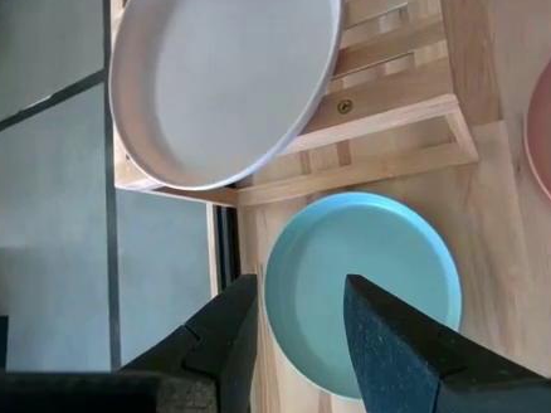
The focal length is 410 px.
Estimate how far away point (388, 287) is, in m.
0.373
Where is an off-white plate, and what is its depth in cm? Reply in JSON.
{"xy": [223, 61], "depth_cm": 27.7}
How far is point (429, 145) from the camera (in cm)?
36.4
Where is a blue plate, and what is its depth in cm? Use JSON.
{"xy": [355, 233], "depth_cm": 39.3}
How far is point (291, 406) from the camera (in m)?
0.416
